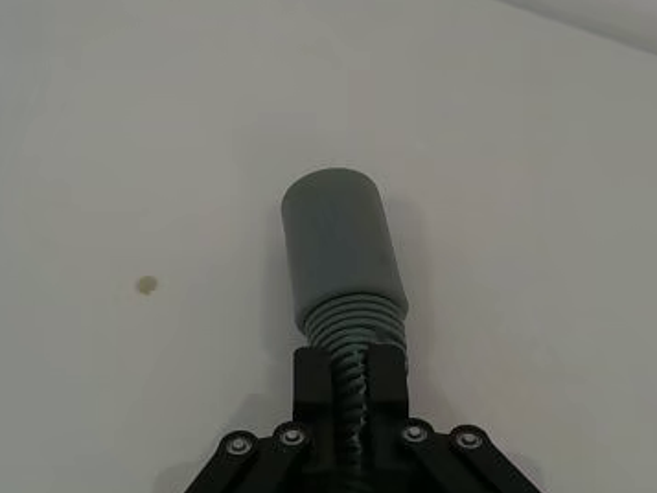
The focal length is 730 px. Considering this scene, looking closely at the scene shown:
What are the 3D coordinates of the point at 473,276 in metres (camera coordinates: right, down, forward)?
(0.039, 0.008, 0.194)

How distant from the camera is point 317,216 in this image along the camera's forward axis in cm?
18.4

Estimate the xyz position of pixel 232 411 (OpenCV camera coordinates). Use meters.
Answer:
(-0.023, 0.040, 0.174)

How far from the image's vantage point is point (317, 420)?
0.517 ft

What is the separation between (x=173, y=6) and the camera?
0.824 feet

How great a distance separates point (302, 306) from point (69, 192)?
0.083 metres

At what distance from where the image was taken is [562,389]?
0.177m

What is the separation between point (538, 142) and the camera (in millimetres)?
219

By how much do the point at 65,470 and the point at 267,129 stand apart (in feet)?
0.367

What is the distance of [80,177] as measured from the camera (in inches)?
8.34

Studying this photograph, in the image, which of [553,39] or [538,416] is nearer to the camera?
[538,416]

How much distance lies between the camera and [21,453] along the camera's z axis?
170 mm

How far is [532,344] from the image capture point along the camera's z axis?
183mm

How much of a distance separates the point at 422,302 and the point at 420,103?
6.9cm

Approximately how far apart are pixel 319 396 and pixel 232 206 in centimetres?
7.0

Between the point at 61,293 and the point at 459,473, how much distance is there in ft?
0.375

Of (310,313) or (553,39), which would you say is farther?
(553,39)

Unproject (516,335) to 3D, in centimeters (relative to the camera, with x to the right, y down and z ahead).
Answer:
(4.8, 2.3, 18.5)

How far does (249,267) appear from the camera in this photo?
19.5cm

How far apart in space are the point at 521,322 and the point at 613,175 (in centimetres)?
5.8

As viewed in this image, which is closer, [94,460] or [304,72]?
[94,460]
